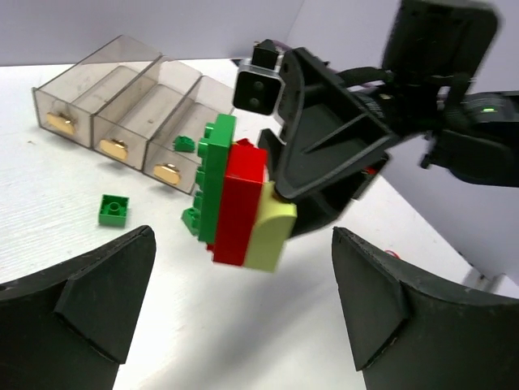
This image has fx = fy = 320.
### Where should a robot be, right or left of the small dark green lego at pixel (114,206), to push it away from the side edge of the picture it's nearest?
left

### To carry something from the long green brick at pixel (200,219) over to the small dark green lego at pixel (114,206), which direction in the camera image does the arm travel, right or left?
left

### Suppose the small dark green lego at pixel (114,206) were placed in the long green brick at pixel (200,219)'s spot. Would it appear smaller in the camera image than it does now?
no

